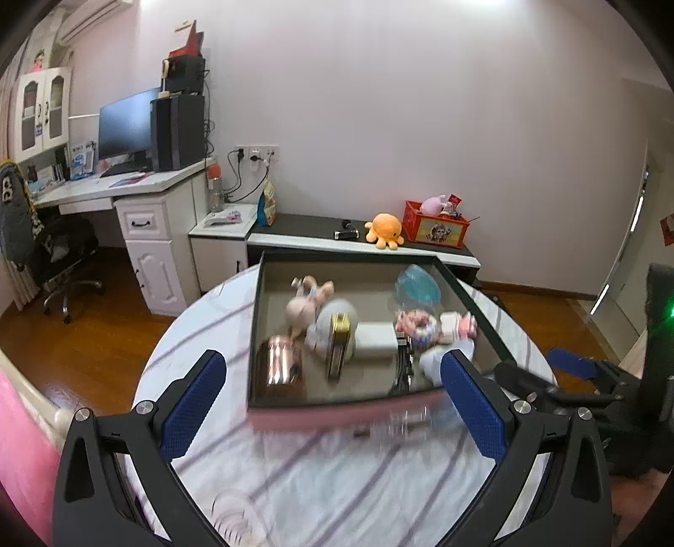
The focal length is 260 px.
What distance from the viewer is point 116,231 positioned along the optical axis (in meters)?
1.48

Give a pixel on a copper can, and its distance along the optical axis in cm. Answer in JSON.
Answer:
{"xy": [280, 366], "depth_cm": 22.3}

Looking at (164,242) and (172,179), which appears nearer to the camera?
(172,179)

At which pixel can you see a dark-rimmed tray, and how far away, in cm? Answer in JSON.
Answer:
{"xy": [255, 320], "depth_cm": 26.3}

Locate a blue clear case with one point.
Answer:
(417,286)

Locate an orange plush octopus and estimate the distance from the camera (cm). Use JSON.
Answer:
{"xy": [384, 230], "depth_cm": 118.7}

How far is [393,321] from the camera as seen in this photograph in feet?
1.14

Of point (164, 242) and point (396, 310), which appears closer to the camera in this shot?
point (396, 310)

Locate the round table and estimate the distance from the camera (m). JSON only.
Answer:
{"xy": [295, 484], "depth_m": 0.165}

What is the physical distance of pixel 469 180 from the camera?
131.6 cm

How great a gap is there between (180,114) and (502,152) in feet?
5.74

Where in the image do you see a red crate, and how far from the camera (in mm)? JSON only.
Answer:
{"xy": [436, 227], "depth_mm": 1257}

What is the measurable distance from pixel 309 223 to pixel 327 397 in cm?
118.5

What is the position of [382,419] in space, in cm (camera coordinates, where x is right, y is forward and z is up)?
(4.8, 21.1, -13.2)

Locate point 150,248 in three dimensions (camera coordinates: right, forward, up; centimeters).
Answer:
(-81.0, 95.5, 12.7)

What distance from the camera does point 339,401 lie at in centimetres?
19.0

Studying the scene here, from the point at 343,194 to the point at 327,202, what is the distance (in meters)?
0.10

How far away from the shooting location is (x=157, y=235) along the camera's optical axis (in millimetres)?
925

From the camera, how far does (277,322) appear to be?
324 mm

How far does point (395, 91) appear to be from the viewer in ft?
3.48

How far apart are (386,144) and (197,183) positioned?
0.99 m

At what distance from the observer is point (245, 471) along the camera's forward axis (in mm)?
167

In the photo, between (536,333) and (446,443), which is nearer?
(446,443)
